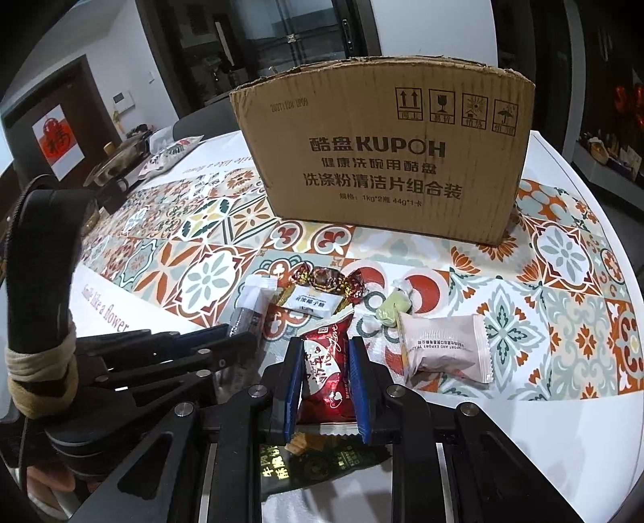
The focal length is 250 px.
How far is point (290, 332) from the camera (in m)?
0.183
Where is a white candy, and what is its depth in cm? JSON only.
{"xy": [312, 304], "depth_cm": 18.2}
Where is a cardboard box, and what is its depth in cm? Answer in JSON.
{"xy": [387, 161], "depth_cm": 16.7}
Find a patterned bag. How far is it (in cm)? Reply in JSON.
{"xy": [169, 155], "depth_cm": 57.8}
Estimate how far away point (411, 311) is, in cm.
17.3
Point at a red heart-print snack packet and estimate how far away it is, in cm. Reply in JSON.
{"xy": [325, 362], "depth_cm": 10.8}
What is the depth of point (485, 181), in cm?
14.3
